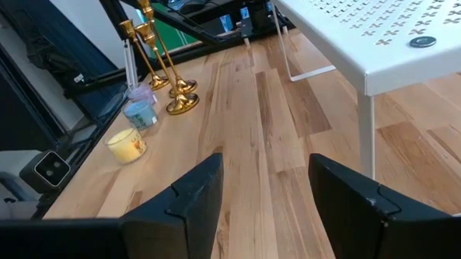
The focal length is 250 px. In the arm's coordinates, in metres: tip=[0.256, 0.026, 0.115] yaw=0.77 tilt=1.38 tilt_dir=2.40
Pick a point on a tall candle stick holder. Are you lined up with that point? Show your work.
Tall candle stick holder: pixel (185, 100)
Where the gripper would land if it went straight down: below the picture
Error right in the picture ≈ -0.169 m
Error up in the picture ≈ 0.345 m
Picture right, in the arm's axes = (cos(yaw), sin(yaw)) = (cos(0.77), sin(0.77)) = (0.718, 0.696)
Picture up, in the arm's axes = (-sin(yaw), cos(yaw)) = (-0.696, 0.718)
Move = error right · picture right + error up · picture up = -0.169 · (0.718, 0.696) + 0.345 · (-0.696, 0.718) = (-0.361, 0.130) m
Goal = tip + move = (0.256, 0.026) + (-0.361, 0.130) = (-0.105, 0.156) m
Length of the move = √((-0.361)² + 0.130²) = 0.384 m
Lined up (within 0.02 m)? 0.384 ≥ 0.02, so no
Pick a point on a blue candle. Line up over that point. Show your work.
Blue candle: pixel (138, 111)
Where the gripper would land if it went straight down: below the picture
Error right in the picture ≈ -0.242 m
Error up in the picture ≈ 0.307 m
Picture right, in the arm's axes = (cos(yaw), sin(yaw)) = (cos(0.77), sin(0.77)) = (0.718, 0.696)
Picture up, in the arm's axes = (-sin(yaw), cos(yaw)) = (-0.696, 0.718)
Move = error right · picture right + error up · picture up = -0.242 · (0.718, 0.696) + 0.307 · (-0.696, 0.718) = (-0.387, 0.052) m
Goal = tip + move = (0.256, 0.026) + (-0.387, 0.052) = (-0.131, 0.078) m
Length of the move = √((-0.387)² + 0.052²) = 0.390 m
Lined up before moving (within 0.02 m)? 0.390 ≥ 0.02, so no
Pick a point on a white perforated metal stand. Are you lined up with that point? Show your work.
White perforated metal stand: pixel (294, 78)
Where the gripper would land if it went straight down: below the picture
Error right in the picture ≈ 0.038 m
Error up in the picture ≈ 0.334 m
Picture right, in the arm's axes = (cos(yaw), sin(yaw)) = (cos(0.77), sin(0.77)) = (0.718, 0.696)
Picture up, in the arm's axes = (-sin(yaw), cos(yaw)) = (-0.696, 0.718)
Move = error right · picture right + error up · picture up = 0.038 · (0.718, 0.696) + 0.334 · (-0.696, 0.718) = (-0.205, 0.266) m
Goal = tip + move = (0.256, 0.026) + (-0.205, 0.266) = (0.051, 0.292) m
Length of the move = √((-0.205)² + 0.266²) = 0.336 m
Lined up (within 0.02 m)? 0.336 ≥ 0.02, so no
